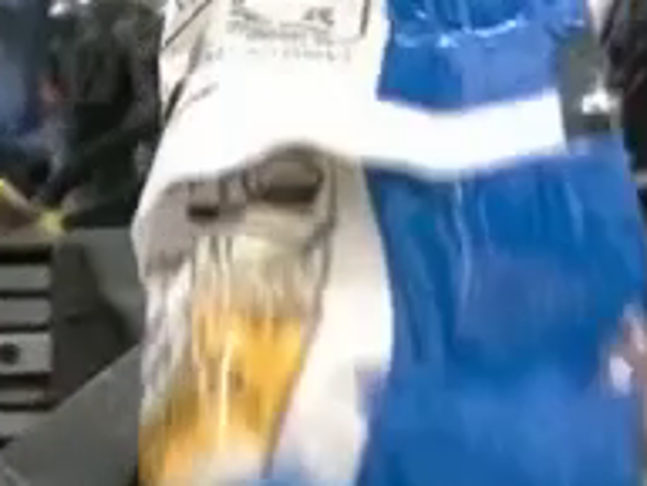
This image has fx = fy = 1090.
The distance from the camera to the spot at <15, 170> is 127 centimetres.
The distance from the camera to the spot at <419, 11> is 8 centimetres.
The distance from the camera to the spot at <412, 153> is 7 centimetres.
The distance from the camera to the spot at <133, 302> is 25 centimetres.
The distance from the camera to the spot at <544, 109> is 8 centimetres.
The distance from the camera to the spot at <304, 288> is 7 centimetres.
